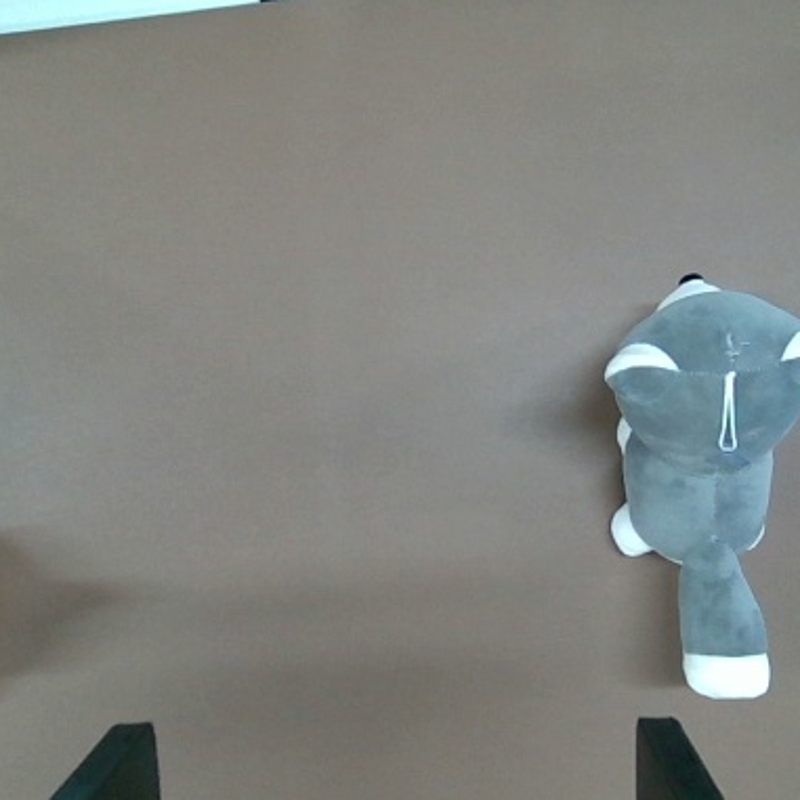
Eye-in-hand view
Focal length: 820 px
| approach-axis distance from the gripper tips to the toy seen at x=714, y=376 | 12.3 in. |
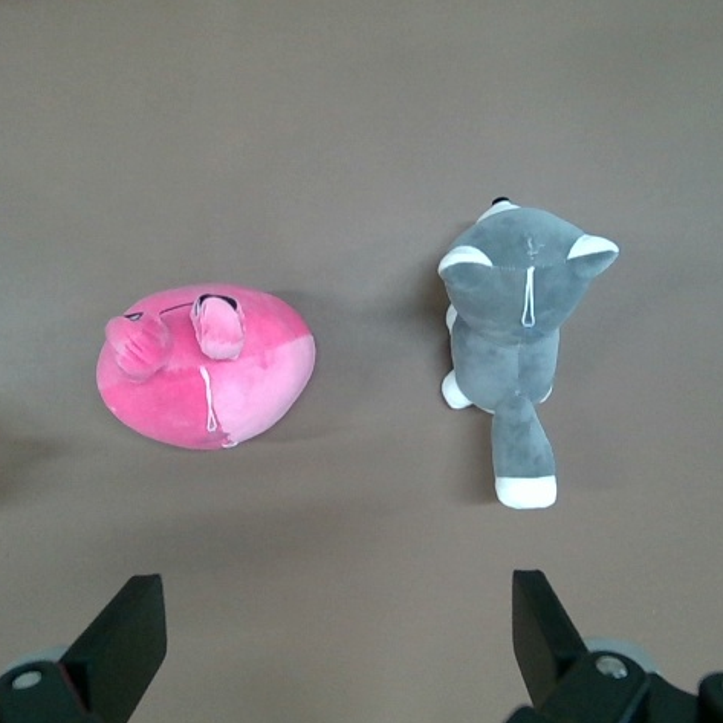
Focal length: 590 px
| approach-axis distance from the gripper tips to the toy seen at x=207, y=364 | 11.7 in. |
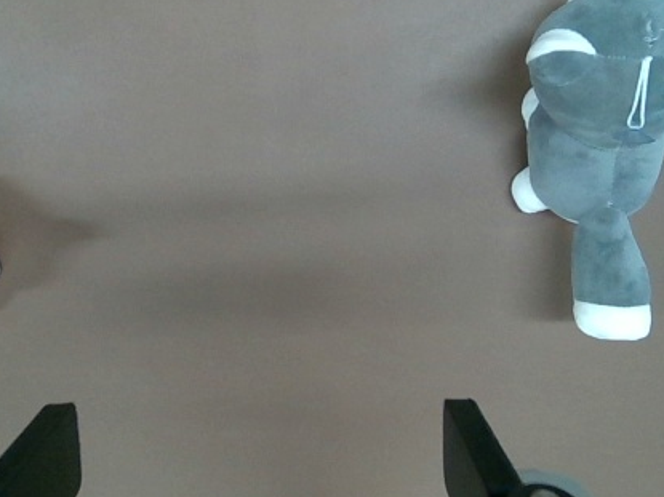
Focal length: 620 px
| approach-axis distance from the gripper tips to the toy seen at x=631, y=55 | 9.2 in. |
